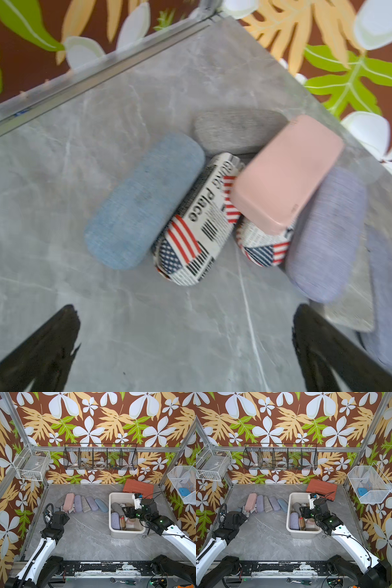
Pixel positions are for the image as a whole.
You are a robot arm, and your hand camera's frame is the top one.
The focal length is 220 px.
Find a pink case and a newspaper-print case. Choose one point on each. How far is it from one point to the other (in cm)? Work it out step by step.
Pink case: at (287, 169), depth ≈ 24.3 cm
Newspaper-print case: at (195, 231), depth ≈ 22.2 cm
Gap in the image plane ≈ 11.9 cm
Depth gap = 24.3 − 22.2 = 2.1 cm
Distance = √(gap in the image plane² + depth gap²) = √(11.9² + 2.1²) = 12.1 cm
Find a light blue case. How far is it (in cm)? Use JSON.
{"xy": [144, 200], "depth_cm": 21.3}
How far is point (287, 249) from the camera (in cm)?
25.6
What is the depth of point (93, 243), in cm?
19.3
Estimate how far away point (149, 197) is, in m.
0.215
